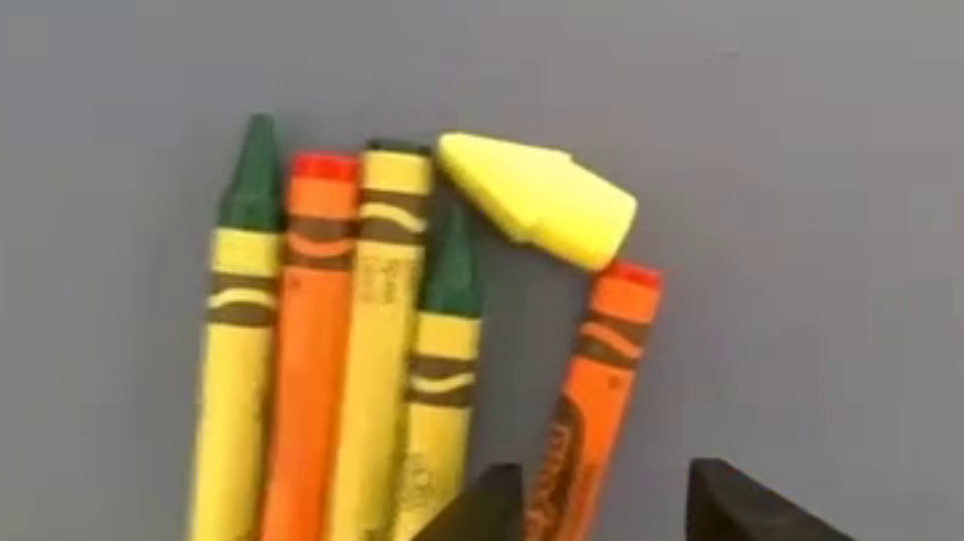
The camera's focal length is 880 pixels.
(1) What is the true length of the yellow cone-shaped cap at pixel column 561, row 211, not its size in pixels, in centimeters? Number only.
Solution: 2.5
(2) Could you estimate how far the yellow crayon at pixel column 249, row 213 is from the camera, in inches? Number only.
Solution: 4.3
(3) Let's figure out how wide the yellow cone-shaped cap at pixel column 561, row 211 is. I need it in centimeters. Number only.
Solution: 1.2
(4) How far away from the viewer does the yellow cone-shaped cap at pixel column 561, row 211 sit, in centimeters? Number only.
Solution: 11.0
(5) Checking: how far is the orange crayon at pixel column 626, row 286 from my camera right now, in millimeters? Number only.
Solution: 115
